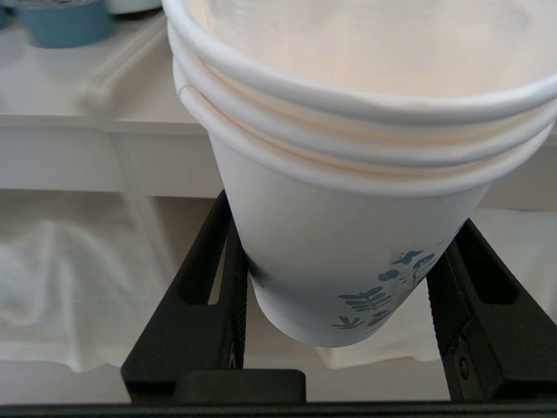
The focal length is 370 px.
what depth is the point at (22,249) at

703 millimetres

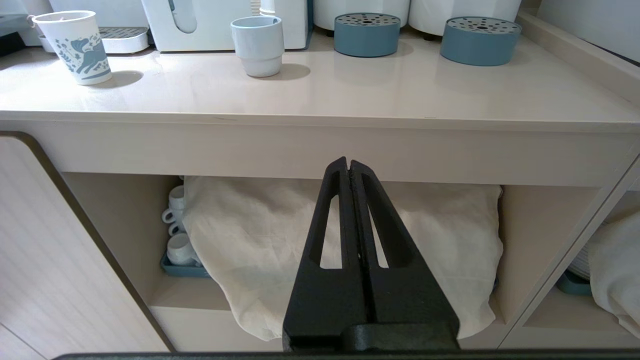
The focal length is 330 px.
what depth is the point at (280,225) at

703 millimetres

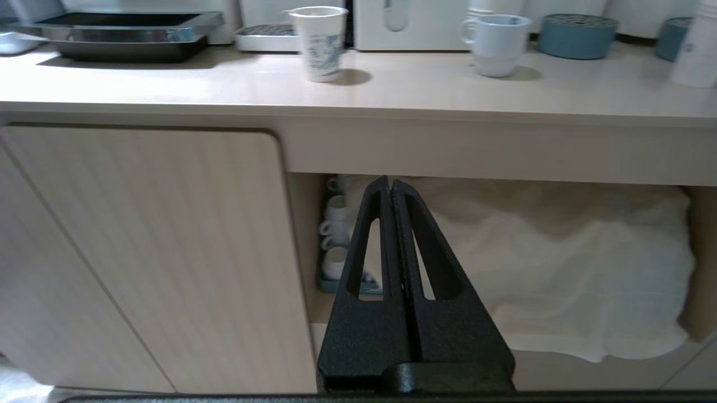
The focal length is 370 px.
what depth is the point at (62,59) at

633 millimetres

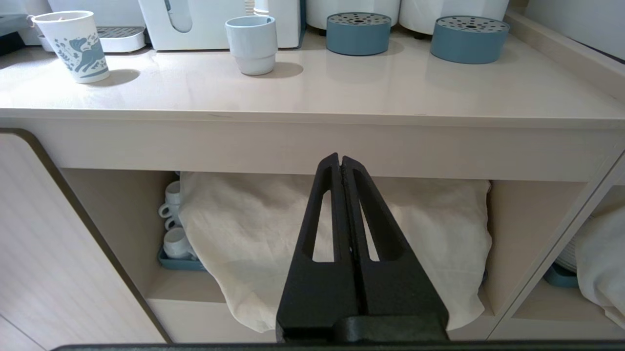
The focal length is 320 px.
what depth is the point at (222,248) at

722 millimetres

